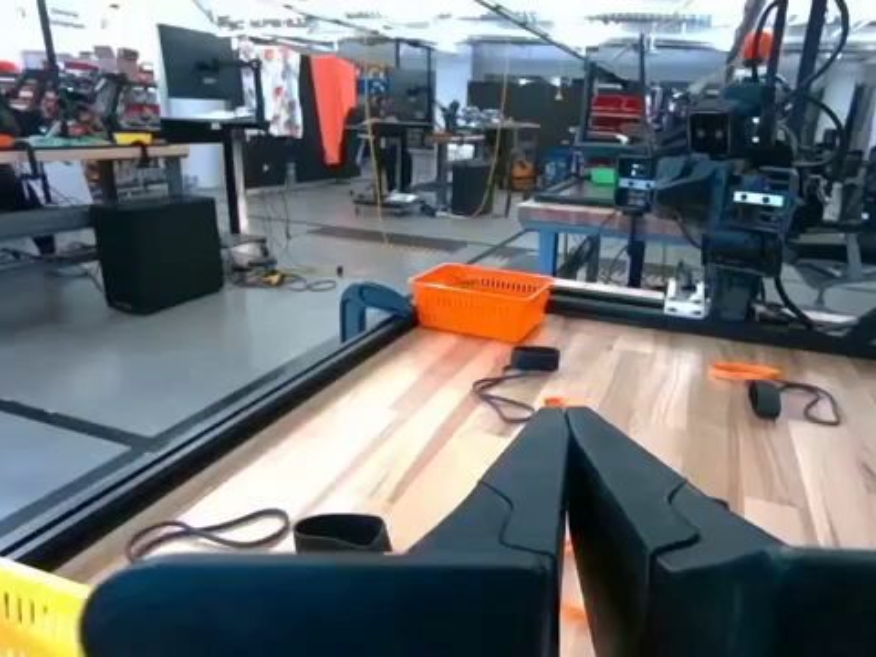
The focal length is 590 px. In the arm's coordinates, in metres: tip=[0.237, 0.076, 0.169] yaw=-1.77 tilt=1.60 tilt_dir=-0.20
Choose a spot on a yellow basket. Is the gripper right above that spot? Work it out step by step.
Yellow basket: pixel (2, 604)
Spot straight below the gripper: below the image
Offset right in the image: about -0.215 m
Offset up in the image: about 0.093 m
Image right, in the arm's axes = (cos(yaw), sin(yaw)) = (cos(-1.77), sin(-1.77)) = (-0.198, -0.980)
Image up, in the arm's axes = (-sin(yaw), cos(yaw)) = (0.980, -0.198)
Move = offset right * image right + offset up * image up = -0.215 * (-0.198, -0.980) + 0.093 * (0.980, -0.198) = (0.134, 0.192) m
Target = tip + move = (0.237, 0.076) + (0.134, 0.192) = (0.371, 0.268) m
Distance to move = sqrt(0.134^2 + 0.192^2) = 0.234 m
Lined up (within 0.02 m)? 0.234 >= 0.02, so no
